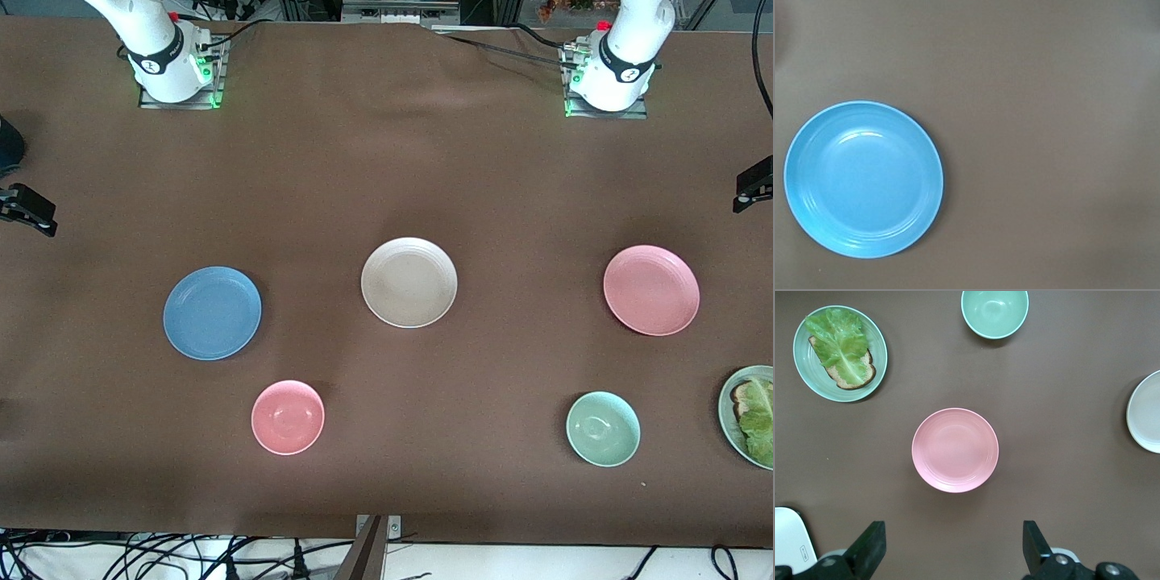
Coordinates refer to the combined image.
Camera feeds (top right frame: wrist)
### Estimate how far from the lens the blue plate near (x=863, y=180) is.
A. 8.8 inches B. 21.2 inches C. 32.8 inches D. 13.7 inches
B. 21.2 inches

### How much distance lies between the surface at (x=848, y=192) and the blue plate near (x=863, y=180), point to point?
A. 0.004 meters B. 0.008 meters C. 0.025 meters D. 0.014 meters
C. 0.025 meters

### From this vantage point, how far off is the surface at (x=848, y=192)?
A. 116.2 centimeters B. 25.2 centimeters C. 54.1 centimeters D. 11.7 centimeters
C. 54.1 centimeters

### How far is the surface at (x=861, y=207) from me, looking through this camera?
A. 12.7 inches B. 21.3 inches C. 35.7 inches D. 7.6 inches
B. 21.3 inches

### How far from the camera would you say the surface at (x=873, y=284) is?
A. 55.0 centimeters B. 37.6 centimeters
A. 55.0 centimeters

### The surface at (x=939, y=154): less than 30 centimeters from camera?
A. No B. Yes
A. No

